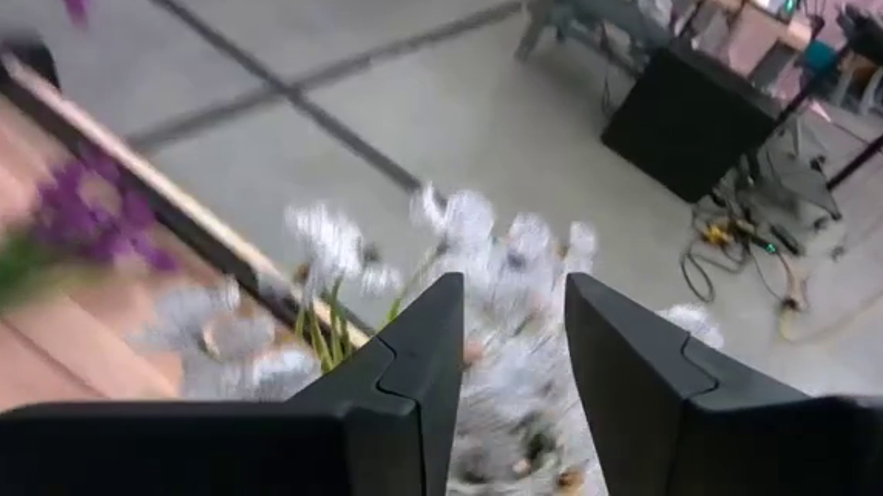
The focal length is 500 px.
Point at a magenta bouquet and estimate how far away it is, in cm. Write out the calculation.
Location: (85, 227)
Edge pixels: (52, 170), (77, 271)
Size in pixels = sqrt((77 - 52)**2 + (271 - 170)**2) = 104 px
Actual size ~ 9.0 cm
Distance = focal length * actual size / size in pixels = 500 * 9.0 / 104 = 43.3 cm
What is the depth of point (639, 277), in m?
2.07
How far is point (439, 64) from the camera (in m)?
2.63
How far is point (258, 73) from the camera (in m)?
2.07
